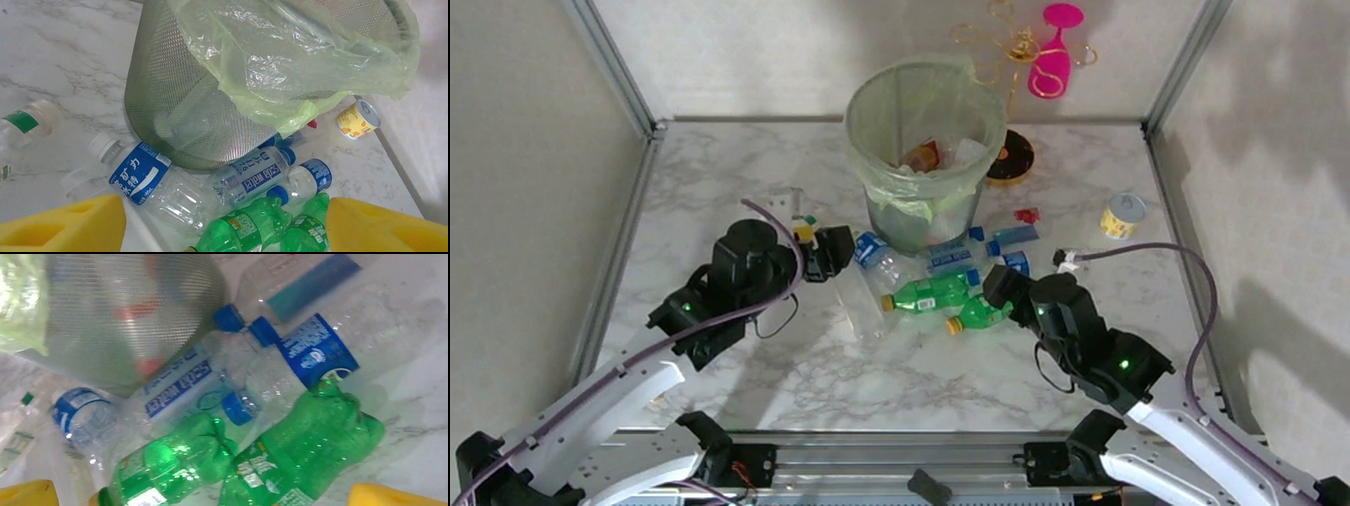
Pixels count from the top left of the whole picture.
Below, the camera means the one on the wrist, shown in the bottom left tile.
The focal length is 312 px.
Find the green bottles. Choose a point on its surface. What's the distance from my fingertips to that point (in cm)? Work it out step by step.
Where the fingertips would meet: pixel (202, 499), depth ≈ 9.3 cm
Green bottles: pixel (169, 471), depth ≈ 26.3 cm
Forward = object depth − fingertip depth = 26.3 − 9.3 = 17.0 cm
Right of the fingertips ≈ -2.7 cm
Down from the fingertips ≈ 4.2 cm
Straight-line distance = √(forward² + right² + down²) = √(17.0² + (-2.7)² + 4.2²) = 17.7 cm
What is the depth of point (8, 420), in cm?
44.9
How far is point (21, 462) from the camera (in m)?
0.468
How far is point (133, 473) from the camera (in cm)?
27.2
